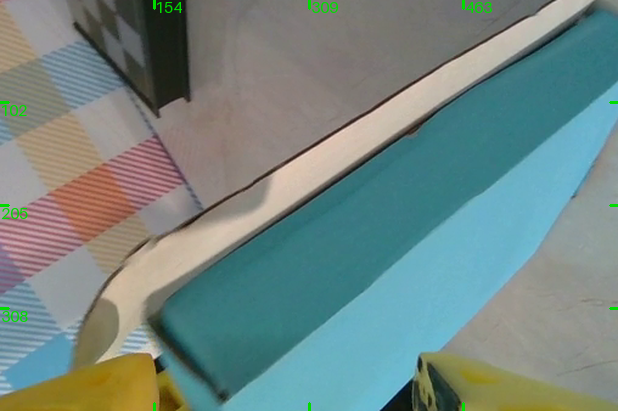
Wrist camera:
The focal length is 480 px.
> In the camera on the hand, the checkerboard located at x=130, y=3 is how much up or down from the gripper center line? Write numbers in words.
Four centimetres up.
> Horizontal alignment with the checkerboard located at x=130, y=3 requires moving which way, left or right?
Left.
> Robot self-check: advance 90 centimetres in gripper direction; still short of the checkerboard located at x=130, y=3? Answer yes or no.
No.
